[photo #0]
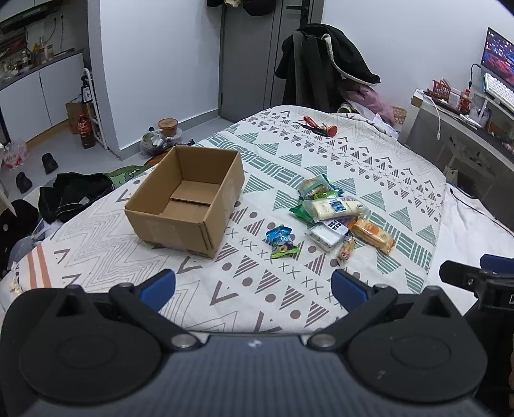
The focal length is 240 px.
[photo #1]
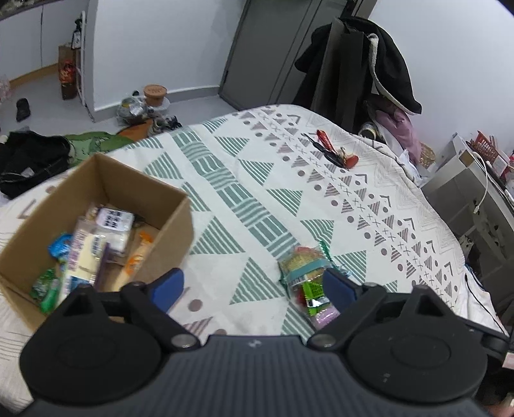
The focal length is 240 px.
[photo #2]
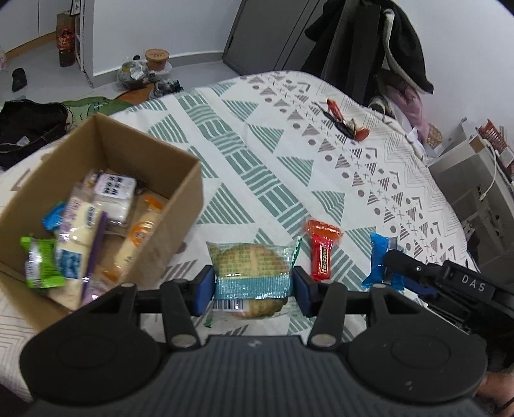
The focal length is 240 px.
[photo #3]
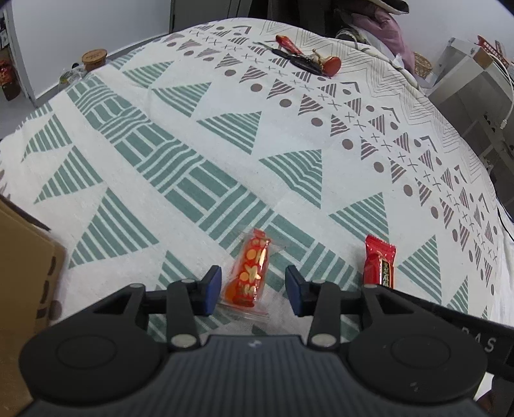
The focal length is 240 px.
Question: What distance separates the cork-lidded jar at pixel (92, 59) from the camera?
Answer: 0.743 meters

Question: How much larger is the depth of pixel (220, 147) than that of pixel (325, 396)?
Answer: 0.181 meters

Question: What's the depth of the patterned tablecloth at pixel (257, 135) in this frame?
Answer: 0.236 meters

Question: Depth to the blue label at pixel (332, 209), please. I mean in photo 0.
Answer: 0.428 meters

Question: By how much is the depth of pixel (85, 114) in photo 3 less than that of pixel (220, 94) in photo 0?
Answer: 1.563 meters

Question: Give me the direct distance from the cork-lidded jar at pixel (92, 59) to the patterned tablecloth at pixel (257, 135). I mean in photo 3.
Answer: 1.104 meters

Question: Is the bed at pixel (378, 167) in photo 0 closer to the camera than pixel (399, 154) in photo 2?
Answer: No

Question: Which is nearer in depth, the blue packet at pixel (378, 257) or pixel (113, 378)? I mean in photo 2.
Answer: Pixel (113, 378)

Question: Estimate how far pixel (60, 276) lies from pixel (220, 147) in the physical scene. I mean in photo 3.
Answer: 0.182 meters

